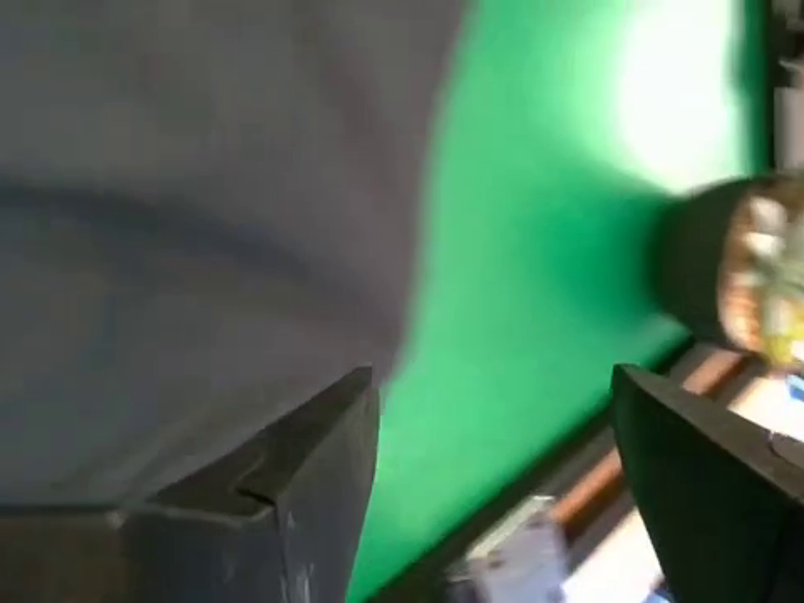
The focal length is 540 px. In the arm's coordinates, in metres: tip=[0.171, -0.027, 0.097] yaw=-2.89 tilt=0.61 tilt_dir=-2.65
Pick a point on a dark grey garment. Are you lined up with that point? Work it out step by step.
Dark grey garment: at (175, 143)
Spot straight below the gripper: (306, 295)
Error right in the picture ≈ -0.040 m
Error up in the picture ≈ 0.054 m
Picture right, in the arm's axes = (cos(yaw), sin(yaw)) = (cos(-2.89), sin(-2.89)) = (-0.969, -0.249)
Picture up, in the arm's axes = (-sin(yaw), cos(yaw)) = (0.249, -0.969)
Move = error right × picture right + error up × picture up = -0.040 × (-0.969, -0.249) + 0.054 × (0.249, -0.969) = (0.052, -0.042) m
New position = tip + move = (0.171, -0.027) + (0.052, -0.042) = (0.223, -0.069) m
Distance to move = √(0.052² + (-0.042)²) = 0.067 m
Lined up (within 0.02 m)? 0.067 ≥ 0.02, so no
